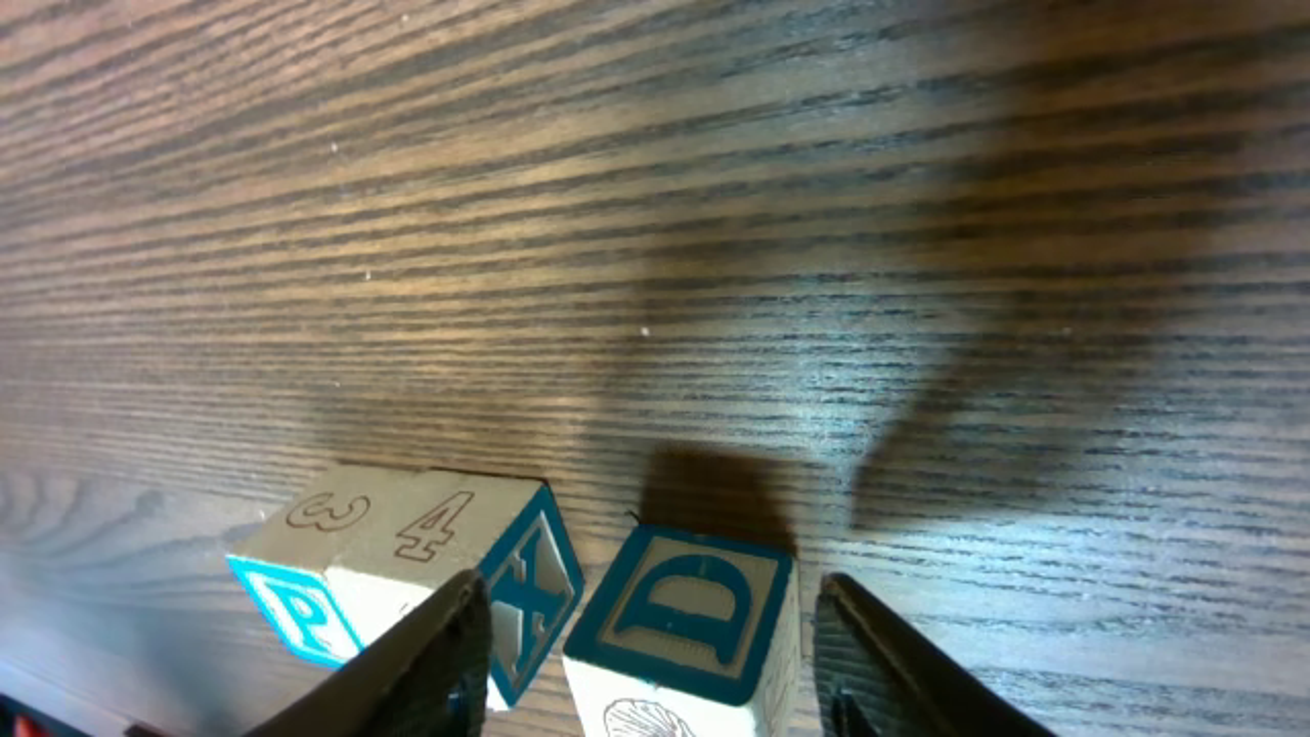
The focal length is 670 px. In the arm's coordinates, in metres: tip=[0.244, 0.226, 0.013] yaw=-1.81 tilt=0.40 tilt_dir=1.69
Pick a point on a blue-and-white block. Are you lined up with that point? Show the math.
Blue-and-white block: at (684, 641)
Spot straight below the gripper: (699, 502)
Offset right in the image ≈ 0.006 m (measured in the arm's xy plane; from this camera angle, the point appears left of the landing spot)
Offset up in the image ≈ -0.007 m
Image right, in the arm's axes = (cos(yaw), sin(yaw)) = (cos(-1.81), sin(-1.81)) = (-0.237, -0.972)
Image up, in the arm's axes = (-sin(yaw), cos(yaw)) = (0.972, -0.237)
Move = offset right × image right + offset up × image up = 0.006 × (-0.237, -0.972) + (-0.007) × (0.972, -0.237) = (-0.008, -0.004) m
Goal = tip + move = (0.244, 0.226) + (-0.008, -0.004) = (0.236, 0.222) m
Distance to move = √((-0.008)² + (-0.004)²) = 0.009 m
Lined up (within 0.02 m)? 0.009 < 0.02, so yes
